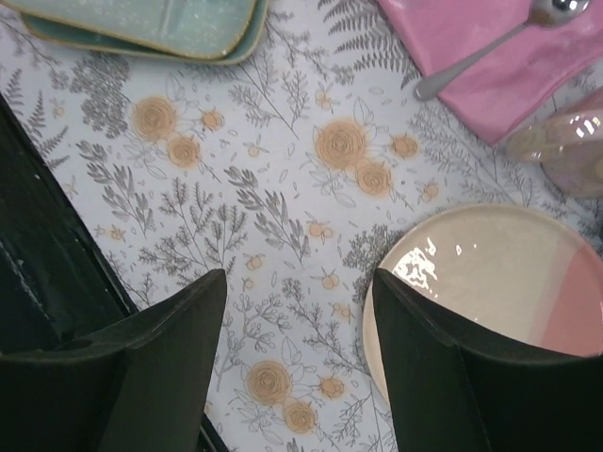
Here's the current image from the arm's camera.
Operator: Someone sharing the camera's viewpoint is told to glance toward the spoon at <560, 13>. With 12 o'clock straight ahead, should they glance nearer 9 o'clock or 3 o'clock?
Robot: 3 o'clock
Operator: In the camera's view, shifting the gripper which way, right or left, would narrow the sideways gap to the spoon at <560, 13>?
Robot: right
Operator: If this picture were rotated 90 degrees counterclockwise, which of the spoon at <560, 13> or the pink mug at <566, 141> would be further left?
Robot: the spoon
